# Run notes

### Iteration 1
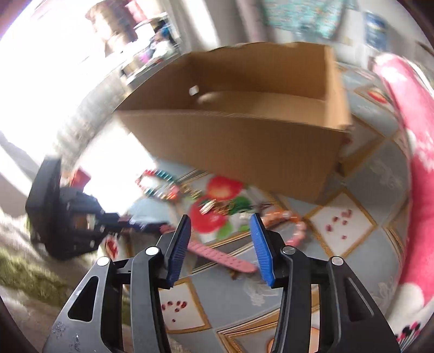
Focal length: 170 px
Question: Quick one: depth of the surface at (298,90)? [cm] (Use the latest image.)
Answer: 25.5 cm.

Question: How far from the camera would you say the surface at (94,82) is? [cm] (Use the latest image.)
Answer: 151.8 cm.


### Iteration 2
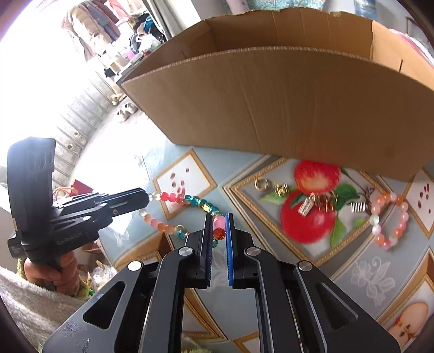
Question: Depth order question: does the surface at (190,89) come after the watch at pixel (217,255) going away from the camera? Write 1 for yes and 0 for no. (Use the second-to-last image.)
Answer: 1

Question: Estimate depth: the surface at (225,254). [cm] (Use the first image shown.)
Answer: 15.9 cm.

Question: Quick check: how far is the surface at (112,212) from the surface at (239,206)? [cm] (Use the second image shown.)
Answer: 12.5 cm.

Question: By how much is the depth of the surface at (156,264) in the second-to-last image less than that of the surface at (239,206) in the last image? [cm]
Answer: 10.6 cm.

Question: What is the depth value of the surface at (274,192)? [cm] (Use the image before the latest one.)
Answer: 18.6 cm.

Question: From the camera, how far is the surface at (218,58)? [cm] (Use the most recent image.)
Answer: 9.0 cm.

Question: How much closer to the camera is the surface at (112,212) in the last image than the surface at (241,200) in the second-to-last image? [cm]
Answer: 6.5 cm.

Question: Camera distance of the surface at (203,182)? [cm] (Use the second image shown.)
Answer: 19.6 cm.

